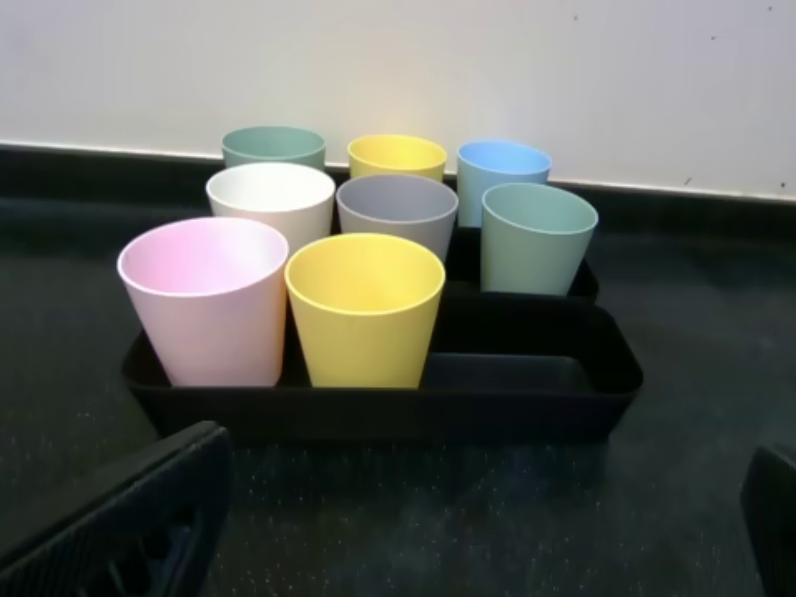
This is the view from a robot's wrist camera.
Q1. Shove the pink cup at (200, 268) toward the yellow plastic cup at (366, 276): does it go left or right in this picture?
A1. Right

Q2. Splitting the image with a vertical line between the pink cup at (200, 268) and the yellow plastic cup at (366, 276), is the yellow plastic cup at (366, 276) in the left or right part?
A2. Right

